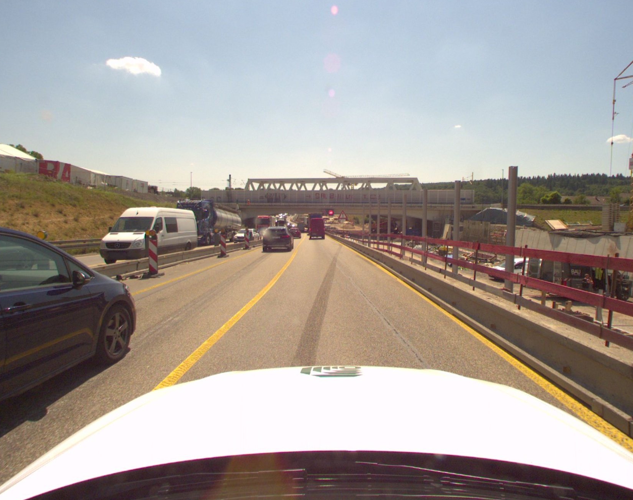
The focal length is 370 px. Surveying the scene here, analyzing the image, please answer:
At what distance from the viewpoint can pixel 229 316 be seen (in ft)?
21.0

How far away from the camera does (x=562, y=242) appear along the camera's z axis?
41011mm

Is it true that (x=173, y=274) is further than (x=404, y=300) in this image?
Yes

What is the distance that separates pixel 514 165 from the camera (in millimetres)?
13181

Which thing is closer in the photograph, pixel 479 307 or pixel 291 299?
pixel 479 307

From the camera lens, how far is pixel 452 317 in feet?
20.1

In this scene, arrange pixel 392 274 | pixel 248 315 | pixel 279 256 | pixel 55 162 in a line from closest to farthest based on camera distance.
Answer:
1. pixel 248 315
2. pixel 392 274
3. pixel 279 256
4. pixel 55 162

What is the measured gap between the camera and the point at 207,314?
6848 millimetres

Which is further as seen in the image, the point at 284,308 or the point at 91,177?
the point at 91,177

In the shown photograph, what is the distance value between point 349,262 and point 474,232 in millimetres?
57618

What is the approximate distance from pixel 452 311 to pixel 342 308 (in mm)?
1950

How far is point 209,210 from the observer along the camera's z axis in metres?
31.6

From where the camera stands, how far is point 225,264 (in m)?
15.7

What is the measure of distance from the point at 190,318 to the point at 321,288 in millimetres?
3659

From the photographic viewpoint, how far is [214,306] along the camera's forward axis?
7.44 meters

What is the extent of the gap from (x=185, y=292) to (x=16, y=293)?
6.17 m

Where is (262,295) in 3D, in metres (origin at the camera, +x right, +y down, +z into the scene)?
(-1.22, 1.01, 8.50)

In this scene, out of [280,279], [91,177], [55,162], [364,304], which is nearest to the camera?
[364,304]

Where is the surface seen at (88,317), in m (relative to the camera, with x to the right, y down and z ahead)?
(-2.35, 0.68, 3.92)

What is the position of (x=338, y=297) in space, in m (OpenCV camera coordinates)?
(0.48, 1.00, 8.12)

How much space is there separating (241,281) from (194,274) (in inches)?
104

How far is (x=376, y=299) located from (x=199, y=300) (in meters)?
3.78

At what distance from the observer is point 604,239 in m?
35.2
